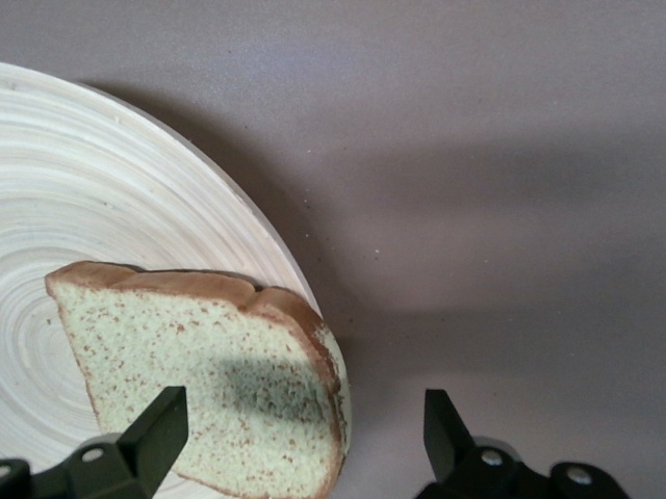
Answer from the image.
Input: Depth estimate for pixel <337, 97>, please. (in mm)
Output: 174
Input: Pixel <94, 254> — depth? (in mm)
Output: 196
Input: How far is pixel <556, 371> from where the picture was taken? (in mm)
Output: 200
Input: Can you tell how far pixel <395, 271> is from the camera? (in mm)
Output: 195
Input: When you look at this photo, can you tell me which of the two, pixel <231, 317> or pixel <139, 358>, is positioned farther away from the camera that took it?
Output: pixel <139, 358>
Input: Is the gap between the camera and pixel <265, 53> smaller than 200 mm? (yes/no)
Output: yes
